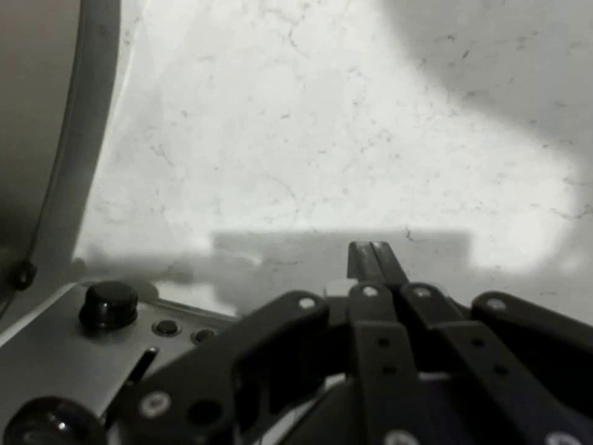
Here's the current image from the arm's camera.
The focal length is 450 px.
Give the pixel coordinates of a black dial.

(109, 303)

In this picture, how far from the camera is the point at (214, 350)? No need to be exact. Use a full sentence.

The scene depth at the point at (214, 350) is 0.10 metres.

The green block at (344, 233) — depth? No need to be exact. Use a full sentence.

I can't spot any green block.

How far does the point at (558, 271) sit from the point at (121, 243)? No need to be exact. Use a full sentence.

distance from the point at (121, 243) to the point at (558, 271) is roughly 0.27 metres

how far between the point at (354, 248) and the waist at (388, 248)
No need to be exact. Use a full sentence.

I don't see any waist in this image.

